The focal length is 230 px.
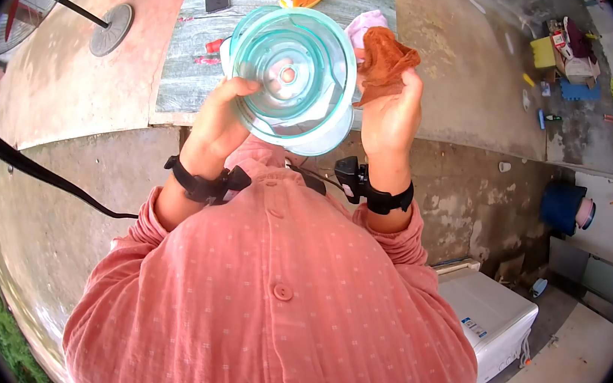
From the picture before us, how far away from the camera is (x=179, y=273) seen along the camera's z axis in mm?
155

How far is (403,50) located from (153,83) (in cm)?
123.9

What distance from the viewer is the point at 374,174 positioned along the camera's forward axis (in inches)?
10.44

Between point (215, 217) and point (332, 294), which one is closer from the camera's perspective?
point (332, 294)

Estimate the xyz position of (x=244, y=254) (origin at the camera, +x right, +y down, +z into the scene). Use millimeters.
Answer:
(-52, 53, 186)

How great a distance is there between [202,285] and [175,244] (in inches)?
2.18

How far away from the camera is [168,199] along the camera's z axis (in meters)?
0.26

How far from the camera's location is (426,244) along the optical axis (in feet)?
4.98

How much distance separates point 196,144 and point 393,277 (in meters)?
0.26

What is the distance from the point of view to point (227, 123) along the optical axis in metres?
0.24

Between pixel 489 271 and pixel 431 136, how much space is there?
1.60 metres

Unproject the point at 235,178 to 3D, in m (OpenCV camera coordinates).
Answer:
(-0.092, -0.016, 0.290)

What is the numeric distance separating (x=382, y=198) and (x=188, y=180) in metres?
0.24

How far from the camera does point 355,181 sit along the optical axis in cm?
29.7

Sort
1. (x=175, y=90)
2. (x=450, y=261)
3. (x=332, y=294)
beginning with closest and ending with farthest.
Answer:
(x=332, y=294)
(x=175, y=90)
(x=450, y=261)

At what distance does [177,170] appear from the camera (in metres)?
0.25

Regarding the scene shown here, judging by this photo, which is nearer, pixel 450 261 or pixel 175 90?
pixel 175 90

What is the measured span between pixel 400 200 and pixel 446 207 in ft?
5.00

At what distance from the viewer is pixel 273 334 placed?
0.14m

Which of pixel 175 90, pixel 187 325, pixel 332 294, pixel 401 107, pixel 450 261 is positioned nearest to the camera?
pixel 187 325

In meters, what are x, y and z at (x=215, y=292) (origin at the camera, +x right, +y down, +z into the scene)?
(-0.069, 0.076, 0.152)

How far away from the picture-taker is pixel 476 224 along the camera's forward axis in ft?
5.19
